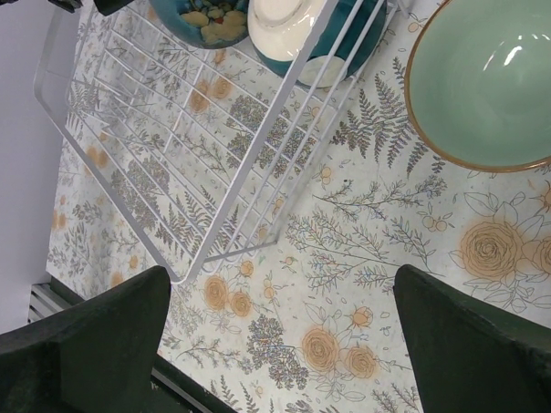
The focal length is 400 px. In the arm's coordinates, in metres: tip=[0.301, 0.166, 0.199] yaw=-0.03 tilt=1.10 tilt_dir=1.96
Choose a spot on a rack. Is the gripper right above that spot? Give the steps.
Rack: pixel (254, 155)
Spot straight below the gripper: (442, 260)
Offset right in the image ≈ -0.088 m
Offset up in the image ≈ 0.073 m
Image right, in the arm's axes = (cos(yaw), sin(yaw)) = (cos(-0.03), sin(-0.03)) = (1.000, -0.030)
Image up, in the arm's axes = (-sin(yaw), cos(yaw)) = (0.030, 1.000)
Move = offset right × image right + offset up × image up = -0.088 × (1.000, -0.030) + 0.073 × (0.030, 1.000) = (-0.086, 0.076) m
Target = tip + move = (0.301, 0.166) + (-0.086, 0.076) = (0.215, 0.242) m
Distance to move = √((-0.086)² + 0.076²) = 0.115 m
Lined up (within 0.02 m)? 0.115 ≥ 0.02, so no
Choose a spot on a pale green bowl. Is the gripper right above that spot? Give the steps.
Pale green bowl: pixel (523, 82)
Spot straight below the gripper: (442, 260)
Offset right in the image ≈ 0.059 m
Offset up in the image ≈ 0.121 m
Image right, in the arm's axes = (cos(yaw), sin(yaw)) = (cos(-0.03), sin(-0.03)) = (1.000, -0.030)
Image up, in the arm's axes = (-sin(yaw), cos(yaw)) = (0.030, 1.000)
Move = offset right × image right + offset up × image up = 0.059 × (1.000, -0.030) + 0.121 × (0.030, 1.000) = (0.063, 0.119) m
Target = tip + move = (0.301, 0.166) + (0.063, 0.119) = (0.364, 0.285) m
Distance to move = √(0.063² + 0.119²) = 0.135 m
Lined up (within 0.02 m)? 0.135 ≥ 0.02, so no
